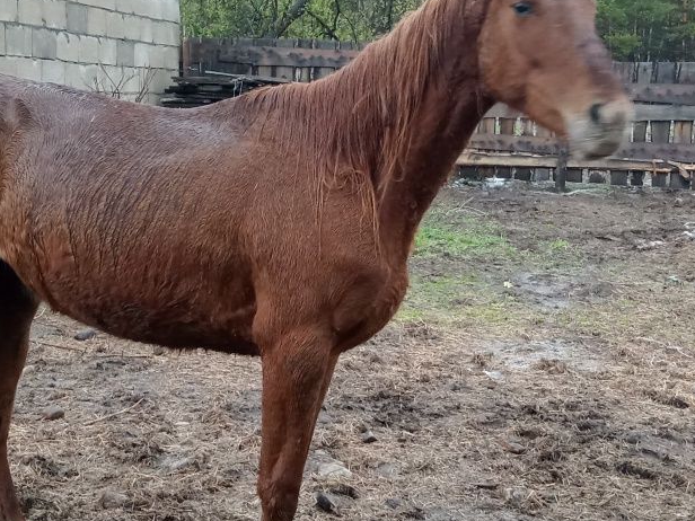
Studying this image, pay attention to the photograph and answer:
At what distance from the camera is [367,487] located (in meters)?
4.08

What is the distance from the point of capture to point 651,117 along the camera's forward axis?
48.2 ft

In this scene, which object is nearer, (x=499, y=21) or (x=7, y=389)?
(x=499, y=21)

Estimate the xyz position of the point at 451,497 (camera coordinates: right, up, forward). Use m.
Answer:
(0.48, -1.10, 4.03)

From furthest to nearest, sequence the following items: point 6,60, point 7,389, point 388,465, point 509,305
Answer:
point 6,60
point 509,305
point 388,465
point 7,389

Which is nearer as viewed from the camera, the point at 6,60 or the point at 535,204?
the point at 6,60

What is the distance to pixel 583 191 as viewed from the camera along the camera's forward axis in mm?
14748

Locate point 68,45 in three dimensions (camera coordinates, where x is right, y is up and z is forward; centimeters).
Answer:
(-384, 296, 1145)

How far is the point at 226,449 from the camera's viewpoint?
4.39 metres

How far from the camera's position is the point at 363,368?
589 centimetres

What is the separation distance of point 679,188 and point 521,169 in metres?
2.61

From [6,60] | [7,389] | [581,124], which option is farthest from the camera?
[6,60]

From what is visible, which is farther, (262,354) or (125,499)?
(125,499)

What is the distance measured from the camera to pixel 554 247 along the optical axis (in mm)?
10237

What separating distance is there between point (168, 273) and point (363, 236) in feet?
2.18

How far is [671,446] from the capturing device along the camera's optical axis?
4773 mm

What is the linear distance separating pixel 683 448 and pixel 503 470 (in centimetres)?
109

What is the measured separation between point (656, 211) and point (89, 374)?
31.6 ft

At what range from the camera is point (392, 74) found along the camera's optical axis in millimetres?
2827

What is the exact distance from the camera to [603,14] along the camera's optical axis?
1075 inches

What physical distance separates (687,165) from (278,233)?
44.0 ft

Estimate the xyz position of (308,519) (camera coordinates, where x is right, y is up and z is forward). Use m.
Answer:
(-0.17, -1.12, 3.71)

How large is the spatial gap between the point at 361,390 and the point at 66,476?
203 centimetres
